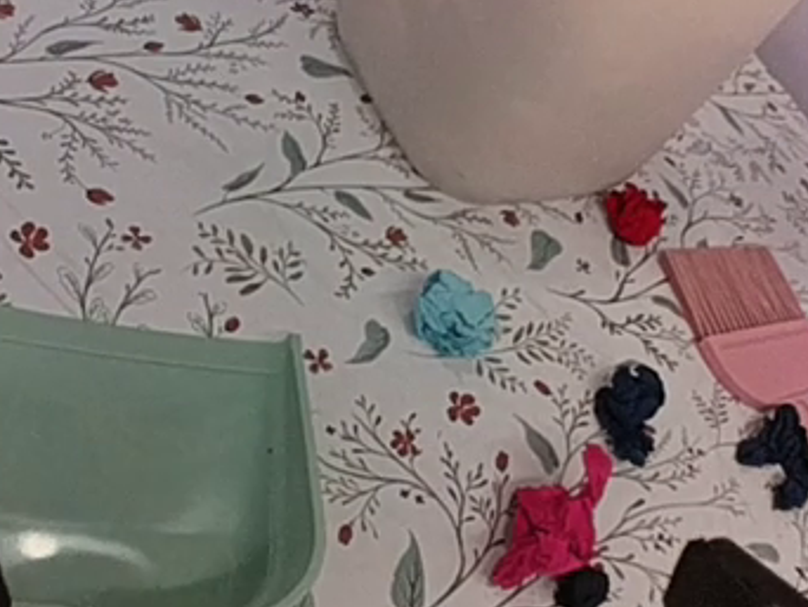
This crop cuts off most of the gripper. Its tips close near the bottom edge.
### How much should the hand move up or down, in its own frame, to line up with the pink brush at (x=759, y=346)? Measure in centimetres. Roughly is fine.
down: 19 centimetres

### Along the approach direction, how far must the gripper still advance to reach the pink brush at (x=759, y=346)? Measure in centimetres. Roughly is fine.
29 centimetres

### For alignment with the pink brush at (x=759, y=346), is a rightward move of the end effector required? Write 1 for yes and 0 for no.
1

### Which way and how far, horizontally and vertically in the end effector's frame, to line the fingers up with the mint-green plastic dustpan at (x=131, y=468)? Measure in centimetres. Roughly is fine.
left: 7 centimetres / down: 12 centimetres

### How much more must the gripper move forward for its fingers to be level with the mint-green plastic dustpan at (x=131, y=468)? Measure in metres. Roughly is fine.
0.14 metres

